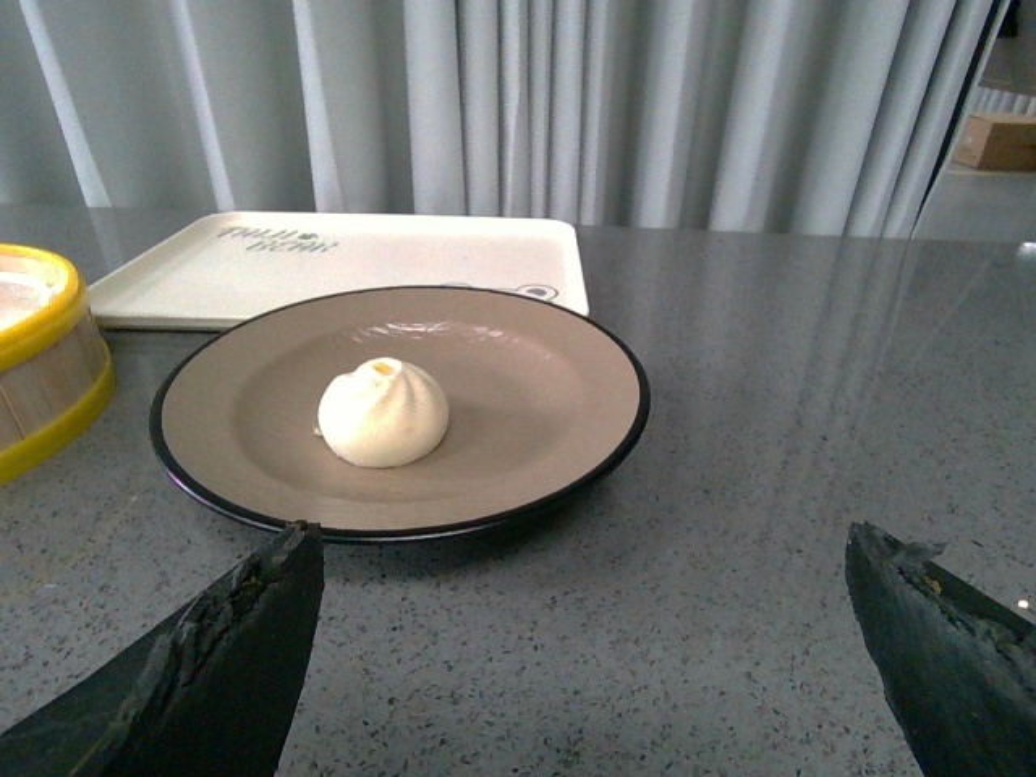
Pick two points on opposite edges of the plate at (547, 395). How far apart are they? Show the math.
Actual size ~ 21.2 cm
Edges: (153, 434), (648, 393)
Size in the image = sqrt((648 - 153)**2 + (434 - 393)**2) = 497 px
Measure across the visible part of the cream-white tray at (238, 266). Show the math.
Actual size ~ 40.0 cm
Edges: (107, 276), (578, 255)
Size in the image = sqrt((578 - 107)**2 + (276 - 255)**2) = 471 px
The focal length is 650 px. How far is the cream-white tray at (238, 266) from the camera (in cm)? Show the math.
Depth = focal length * actual size / size in the image = 650 * 40.0 / 471 = 55.2 cm
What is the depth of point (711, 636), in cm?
24.0
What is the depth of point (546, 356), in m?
0.36
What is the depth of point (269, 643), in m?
0.08
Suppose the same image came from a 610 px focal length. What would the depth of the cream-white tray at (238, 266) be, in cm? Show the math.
Depth = focal length * actual size / size in the image = 610 * 40.0 / 471 = 51.8 cm
